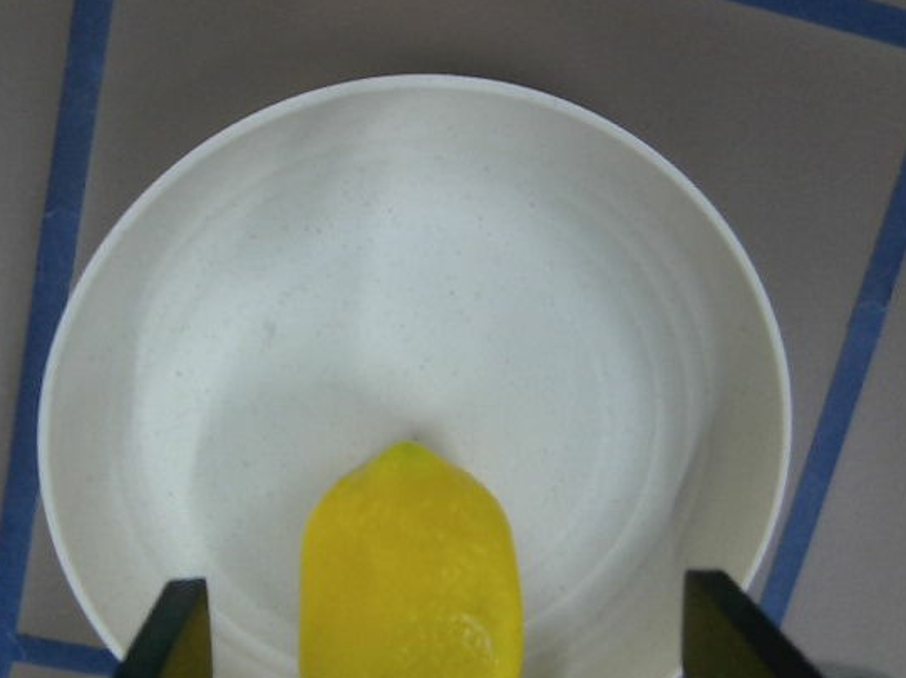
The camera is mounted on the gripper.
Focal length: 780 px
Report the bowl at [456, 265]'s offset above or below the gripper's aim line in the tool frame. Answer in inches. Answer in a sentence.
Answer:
In the end effector's frame, the vertical correction needed to align with the bowl at [456, 265] is 2.5 inches up.
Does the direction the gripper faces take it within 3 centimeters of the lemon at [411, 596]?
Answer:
yes
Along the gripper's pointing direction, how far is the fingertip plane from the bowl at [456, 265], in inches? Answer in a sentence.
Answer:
Moving straight along its axis, the tool tip reaches the level of the bowl at [456, 265] after 2.6 inches.
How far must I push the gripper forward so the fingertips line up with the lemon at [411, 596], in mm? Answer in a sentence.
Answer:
The approach-axis offset between the TCP and the lemon at [411, 596] is 18 millimeters.
